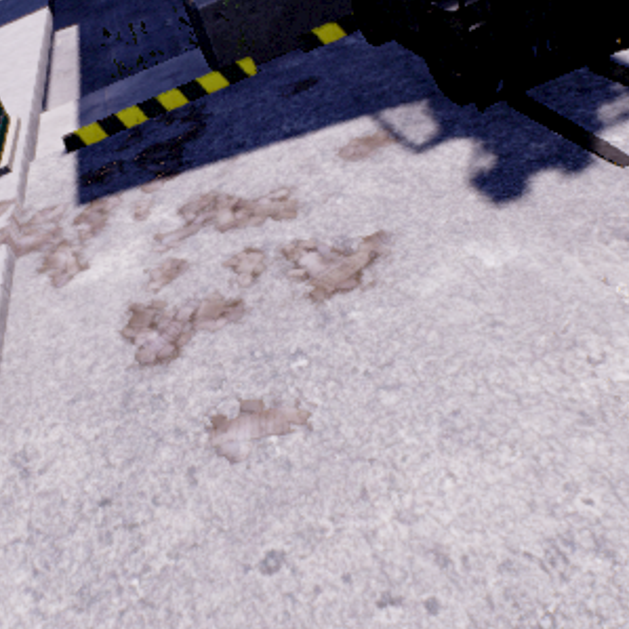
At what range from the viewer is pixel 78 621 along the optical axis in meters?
2.98

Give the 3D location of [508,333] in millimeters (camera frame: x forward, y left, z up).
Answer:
(3522, -887, -48)

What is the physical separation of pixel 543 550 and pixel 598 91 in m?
3.29

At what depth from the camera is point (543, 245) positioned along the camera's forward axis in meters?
3.89

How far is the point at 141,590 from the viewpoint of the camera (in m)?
3.02

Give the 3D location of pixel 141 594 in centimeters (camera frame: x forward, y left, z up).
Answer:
(301, 74, -113)

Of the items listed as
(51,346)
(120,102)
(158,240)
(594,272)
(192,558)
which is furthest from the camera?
(120,102)

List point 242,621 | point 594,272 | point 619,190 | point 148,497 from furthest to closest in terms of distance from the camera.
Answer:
point 619,190
point 594,272
point 148,497
point 242,621

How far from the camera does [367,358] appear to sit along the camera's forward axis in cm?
362

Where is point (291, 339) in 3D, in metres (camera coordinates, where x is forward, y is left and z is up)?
(3.85, 0.15, -0.11)

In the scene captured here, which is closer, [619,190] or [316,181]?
[619,190]

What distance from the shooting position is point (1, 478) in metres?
3.64

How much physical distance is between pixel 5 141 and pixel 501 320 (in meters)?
5.65

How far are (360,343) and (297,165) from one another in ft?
6.55

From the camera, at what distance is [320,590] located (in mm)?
2866

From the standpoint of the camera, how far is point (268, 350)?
3832 mm

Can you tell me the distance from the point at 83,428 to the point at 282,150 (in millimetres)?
2769

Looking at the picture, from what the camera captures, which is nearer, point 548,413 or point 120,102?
point 548,413

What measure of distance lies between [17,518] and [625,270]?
3228mm

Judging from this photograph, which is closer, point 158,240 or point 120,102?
point 158,240

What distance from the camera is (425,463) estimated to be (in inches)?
123

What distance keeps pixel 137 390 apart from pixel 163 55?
7.38 m

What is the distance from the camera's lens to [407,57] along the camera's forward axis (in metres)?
6.04
